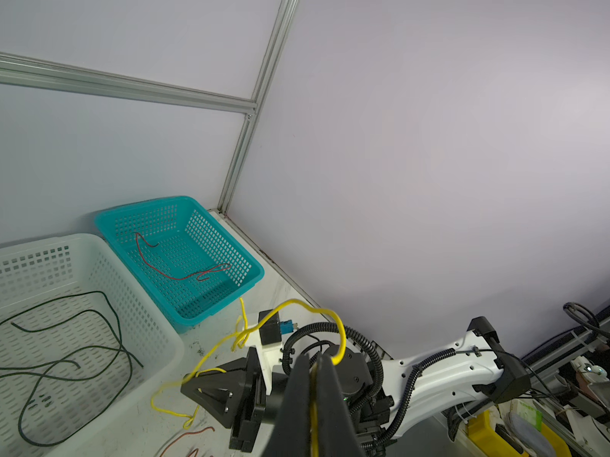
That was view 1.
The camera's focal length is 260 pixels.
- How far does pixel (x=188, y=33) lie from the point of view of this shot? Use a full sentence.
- The photo places pixel (x=188, y=33) at a depth of 56 cm.
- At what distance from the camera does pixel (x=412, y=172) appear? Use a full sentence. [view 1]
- Measured from the camera, pixel (x=412, y=172) is 66 cm away.
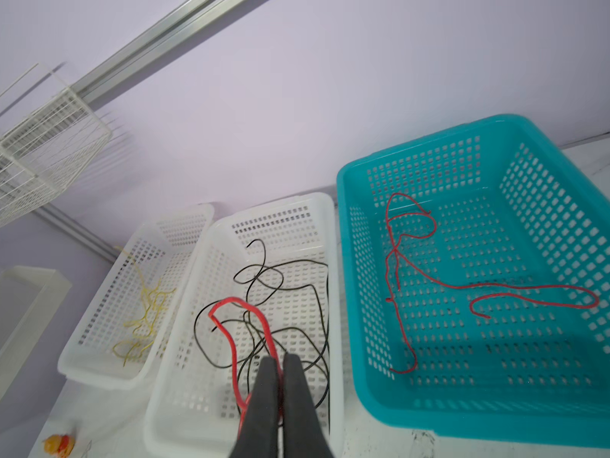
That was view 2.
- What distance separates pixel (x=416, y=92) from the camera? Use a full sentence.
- The camera is separated from pixel (x=416, y=92) by 41 cm.
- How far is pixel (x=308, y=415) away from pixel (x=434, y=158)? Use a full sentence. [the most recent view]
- The distance from pixel (x=308, y=415) to pixel (x=434, y=158) is 45 cm.
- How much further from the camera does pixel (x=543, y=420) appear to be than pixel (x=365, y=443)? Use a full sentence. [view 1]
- The distance from the camera to pixel (x=543, y=420) exceeds that to pixel (x=365, y=443) by 50 cm.
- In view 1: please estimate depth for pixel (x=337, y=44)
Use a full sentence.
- Pixel (x=337, y=44) sits 67 cm from the camera.
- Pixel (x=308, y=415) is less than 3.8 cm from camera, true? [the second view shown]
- nope
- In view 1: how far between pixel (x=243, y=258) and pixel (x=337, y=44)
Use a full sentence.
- The Euclidean distance from pixel (x=243, y=258) to pixel (x=337, y=44) measures 60 cm.
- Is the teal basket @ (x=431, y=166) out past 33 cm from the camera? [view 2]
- yep
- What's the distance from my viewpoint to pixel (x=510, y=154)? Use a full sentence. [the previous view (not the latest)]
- In camera coordinates, pixel (x=510, y=154) has a depth of 54 cm.
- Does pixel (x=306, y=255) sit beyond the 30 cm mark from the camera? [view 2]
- yep
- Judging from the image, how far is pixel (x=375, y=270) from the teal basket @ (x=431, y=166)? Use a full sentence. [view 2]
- Pixel (x=375, y=270) and the teal basket @ (x=431, y=166) sit about 19 cm from each other.
